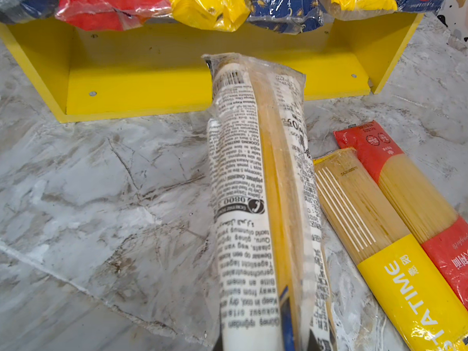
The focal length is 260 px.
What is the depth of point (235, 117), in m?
0.139
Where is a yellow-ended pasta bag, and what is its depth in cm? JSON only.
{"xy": [208, 2], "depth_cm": 23.9}
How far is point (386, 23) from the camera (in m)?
0.425
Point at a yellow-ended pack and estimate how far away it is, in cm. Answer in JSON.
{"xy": [443, 335], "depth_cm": 26.2}
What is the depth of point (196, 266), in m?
0.287
